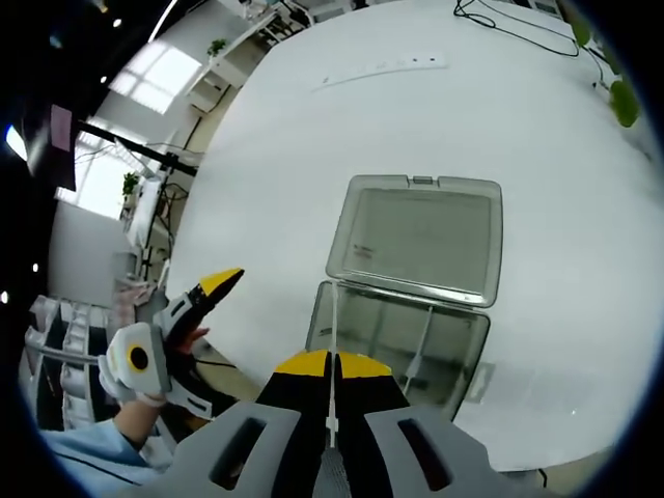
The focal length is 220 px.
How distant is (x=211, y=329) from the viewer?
0.38 metres

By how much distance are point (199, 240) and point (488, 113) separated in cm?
62.4

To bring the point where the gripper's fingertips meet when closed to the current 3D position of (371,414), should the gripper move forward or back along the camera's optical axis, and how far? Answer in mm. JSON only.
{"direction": "back", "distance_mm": 72}

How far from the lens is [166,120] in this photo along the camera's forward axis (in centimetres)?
280.3

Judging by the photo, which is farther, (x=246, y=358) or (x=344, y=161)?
(x=246, y=358)

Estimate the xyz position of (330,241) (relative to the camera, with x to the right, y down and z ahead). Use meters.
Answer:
(-0.003, -0.015, 0.274)

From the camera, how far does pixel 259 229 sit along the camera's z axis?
35.0 cm

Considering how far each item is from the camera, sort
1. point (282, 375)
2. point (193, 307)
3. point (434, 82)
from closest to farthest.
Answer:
1. point (282, 375)
2. point (193, 307)
3. point (434, 82)

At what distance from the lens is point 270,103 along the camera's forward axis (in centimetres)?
45.6

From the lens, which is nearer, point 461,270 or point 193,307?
point 461,270

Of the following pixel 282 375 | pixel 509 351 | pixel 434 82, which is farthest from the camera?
pixel 434 82

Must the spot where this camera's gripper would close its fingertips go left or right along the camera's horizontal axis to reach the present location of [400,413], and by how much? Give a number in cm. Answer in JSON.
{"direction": "right", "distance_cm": 1.7}

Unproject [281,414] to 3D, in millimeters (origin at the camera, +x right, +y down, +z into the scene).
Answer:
(-16, 49, 52)

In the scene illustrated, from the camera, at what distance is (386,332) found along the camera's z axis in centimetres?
21.4

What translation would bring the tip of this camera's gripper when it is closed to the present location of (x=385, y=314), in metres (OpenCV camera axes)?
(0.051, 0.003, 0.094)

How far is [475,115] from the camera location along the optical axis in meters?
0.20

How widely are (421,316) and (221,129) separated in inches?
30.97

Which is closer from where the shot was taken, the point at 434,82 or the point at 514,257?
the point at 514,257

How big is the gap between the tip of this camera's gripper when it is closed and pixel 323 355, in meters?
0.03

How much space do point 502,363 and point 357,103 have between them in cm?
41.1

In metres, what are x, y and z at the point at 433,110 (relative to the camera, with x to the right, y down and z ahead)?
(0.138, -0.197, 0.232)

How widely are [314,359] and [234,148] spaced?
562 millimetres

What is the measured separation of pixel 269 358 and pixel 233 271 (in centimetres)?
16.0

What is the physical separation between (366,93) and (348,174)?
0.17 metres

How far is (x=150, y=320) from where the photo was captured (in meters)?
0.99

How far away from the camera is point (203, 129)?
3.09m

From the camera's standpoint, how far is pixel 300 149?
13.53 inches
